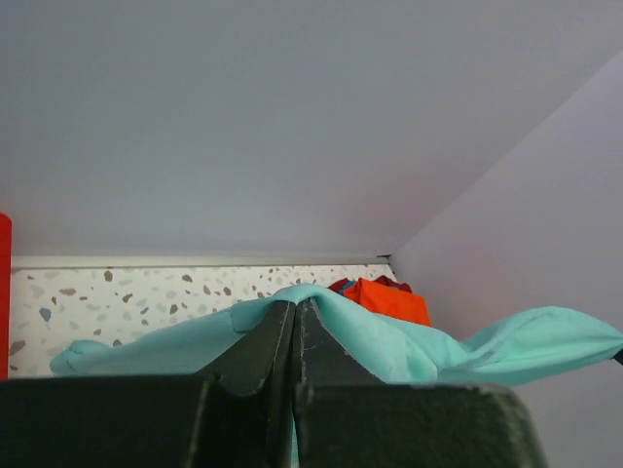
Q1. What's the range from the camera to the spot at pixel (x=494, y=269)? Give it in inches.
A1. 36.0 in

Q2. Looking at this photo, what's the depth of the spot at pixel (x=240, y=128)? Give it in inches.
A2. 20.9 in

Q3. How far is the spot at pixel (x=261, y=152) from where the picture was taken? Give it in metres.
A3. 0.584 m

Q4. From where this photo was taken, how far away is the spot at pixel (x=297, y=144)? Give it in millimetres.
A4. 601 mm

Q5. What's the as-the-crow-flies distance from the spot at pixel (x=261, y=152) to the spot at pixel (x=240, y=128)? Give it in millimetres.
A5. 61 mm

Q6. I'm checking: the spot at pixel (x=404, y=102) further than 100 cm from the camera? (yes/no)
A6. no

